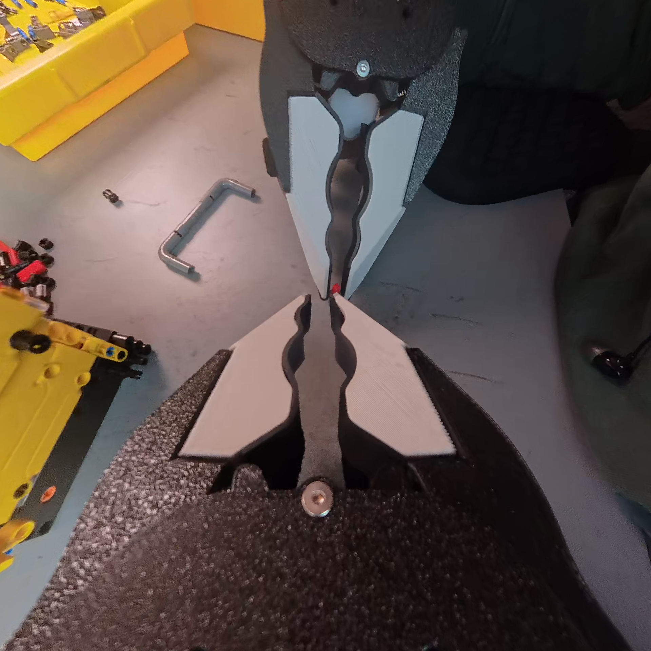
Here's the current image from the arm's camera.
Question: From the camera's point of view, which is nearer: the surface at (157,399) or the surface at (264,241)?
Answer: surface at (157,399)

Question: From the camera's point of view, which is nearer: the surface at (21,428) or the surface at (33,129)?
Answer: surface at (21,428)

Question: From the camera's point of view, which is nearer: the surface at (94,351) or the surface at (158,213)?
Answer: surface at (94,351)

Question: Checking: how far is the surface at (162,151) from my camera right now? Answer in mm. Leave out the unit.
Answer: 237

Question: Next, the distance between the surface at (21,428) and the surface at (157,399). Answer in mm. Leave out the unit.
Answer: 59

